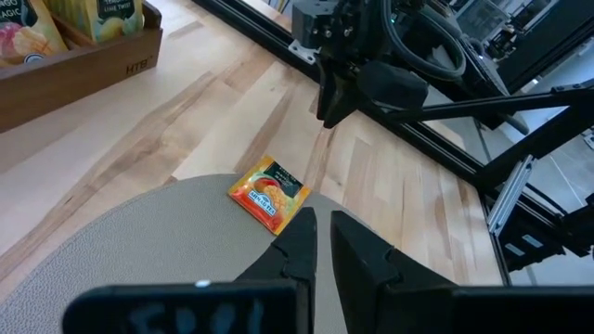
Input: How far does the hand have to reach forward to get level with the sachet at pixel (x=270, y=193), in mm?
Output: 191mm.
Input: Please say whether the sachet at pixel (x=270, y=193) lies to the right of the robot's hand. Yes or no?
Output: No.
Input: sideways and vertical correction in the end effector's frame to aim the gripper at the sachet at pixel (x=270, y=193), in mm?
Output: 41mm left, then 76mm down.
